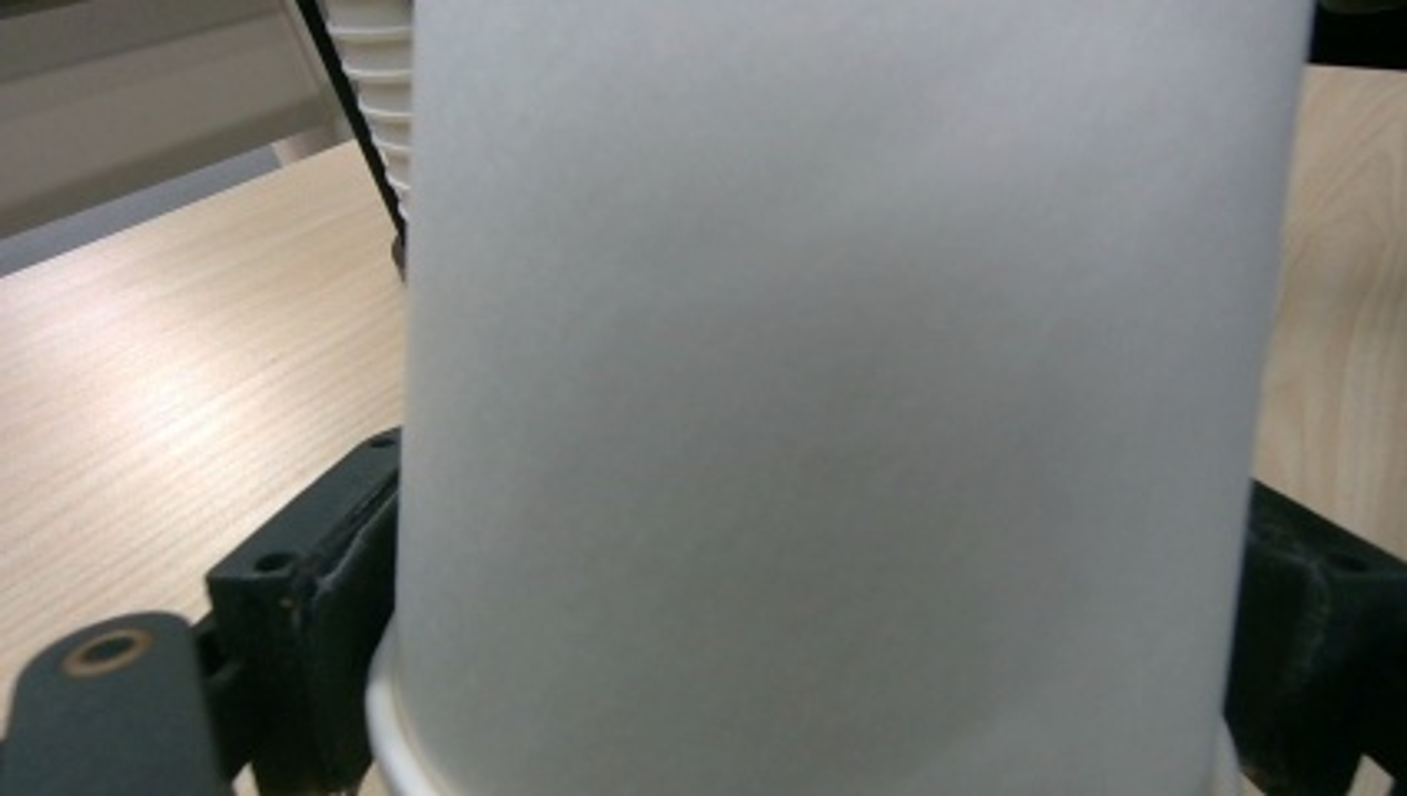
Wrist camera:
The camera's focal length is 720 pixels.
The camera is 6.1 inches above the work surface.
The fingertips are 3.0 inches off the work surface.
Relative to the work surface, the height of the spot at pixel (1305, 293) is 0.0 inches.
